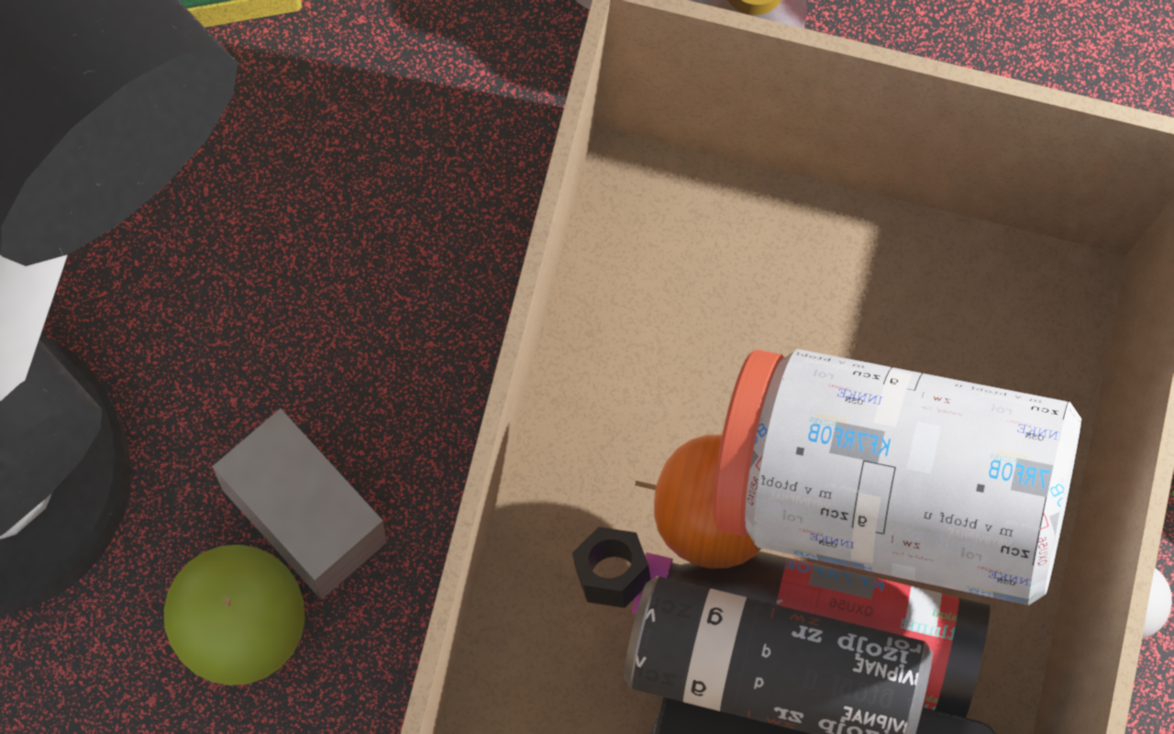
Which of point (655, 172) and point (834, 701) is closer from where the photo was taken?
point (834, 701)

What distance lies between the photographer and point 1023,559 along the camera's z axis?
1073 millimetres

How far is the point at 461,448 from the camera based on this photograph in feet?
4.23

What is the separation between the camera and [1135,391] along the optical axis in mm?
1213

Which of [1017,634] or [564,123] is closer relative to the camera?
[564,123]

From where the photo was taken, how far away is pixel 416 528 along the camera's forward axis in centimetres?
127.6

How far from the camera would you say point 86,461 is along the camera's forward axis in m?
1.24

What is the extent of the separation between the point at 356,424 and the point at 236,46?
21.4 centimetres

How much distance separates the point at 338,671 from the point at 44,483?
0.19m

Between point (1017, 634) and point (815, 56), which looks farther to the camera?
point (1017, 634)

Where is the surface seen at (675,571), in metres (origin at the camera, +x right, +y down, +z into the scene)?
(0.042, 0.097, 1.218)

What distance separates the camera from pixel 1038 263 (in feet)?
4.34

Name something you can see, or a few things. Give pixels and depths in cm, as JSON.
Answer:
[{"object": "nut", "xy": [606, 549], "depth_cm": 121.3}, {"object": "can", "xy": [774, 662], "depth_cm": 114.3}]

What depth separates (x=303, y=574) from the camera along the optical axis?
1245 mm

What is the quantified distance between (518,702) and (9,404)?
31.6 cm

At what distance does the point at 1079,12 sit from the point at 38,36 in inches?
26.76

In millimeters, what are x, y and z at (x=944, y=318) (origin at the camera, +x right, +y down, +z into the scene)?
(184, -25, 1314)

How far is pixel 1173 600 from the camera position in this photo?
128.3cm
